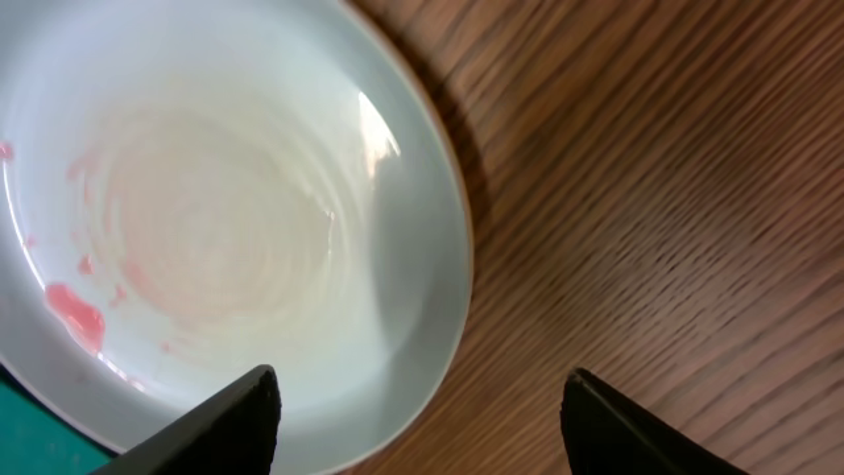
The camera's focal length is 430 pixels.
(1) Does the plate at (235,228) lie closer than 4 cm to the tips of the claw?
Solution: nope
